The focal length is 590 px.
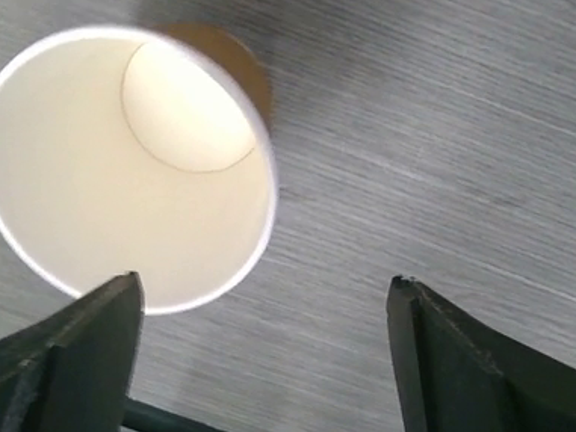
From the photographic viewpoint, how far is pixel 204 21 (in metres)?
0.235

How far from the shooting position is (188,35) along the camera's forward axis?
0.627ft

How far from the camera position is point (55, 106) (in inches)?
7.52

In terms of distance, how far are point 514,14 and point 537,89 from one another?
0.103 ft

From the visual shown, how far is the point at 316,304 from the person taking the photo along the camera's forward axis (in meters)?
0.290

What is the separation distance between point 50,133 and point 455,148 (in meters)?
0.158

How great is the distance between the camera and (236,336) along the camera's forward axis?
0.994ft

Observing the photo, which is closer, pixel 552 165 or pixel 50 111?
pixel 50 111

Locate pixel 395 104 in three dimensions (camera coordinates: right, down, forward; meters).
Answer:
(0.044, -0.045, 0.243)

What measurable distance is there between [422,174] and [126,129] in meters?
0.128

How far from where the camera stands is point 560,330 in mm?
283

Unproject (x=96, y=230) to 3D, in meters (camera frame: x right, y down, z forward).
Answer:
(-0.067, 0.005, 0.205)

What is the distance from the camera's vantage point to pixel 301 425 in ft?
1.070

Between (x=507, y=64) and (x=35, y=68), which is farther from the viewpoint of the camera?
(x=507, y=64)

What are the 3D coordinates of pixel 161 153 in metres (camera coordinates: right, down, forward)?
(-0.056, -0.028, 0.260)

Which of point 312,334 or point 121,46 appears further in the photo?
point 312,334

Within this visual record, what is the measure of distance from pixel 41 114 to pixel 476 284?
0.200 m

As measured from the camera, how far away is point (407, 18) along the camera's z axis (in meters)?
0.228

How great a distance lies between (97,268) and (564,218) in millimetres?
194

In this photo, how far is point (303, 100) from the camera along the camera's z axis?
0.805 feet

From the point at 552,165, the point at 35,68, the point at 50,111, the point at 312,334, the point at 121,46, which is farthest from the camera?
the point at 312,334

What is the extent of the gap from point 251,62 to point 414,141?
0.248ft

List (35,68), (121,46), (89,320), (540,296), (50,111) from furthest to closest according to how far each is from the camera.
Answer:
(540,296) > (121,46) > (50,111) > (35,68) > (89,320)
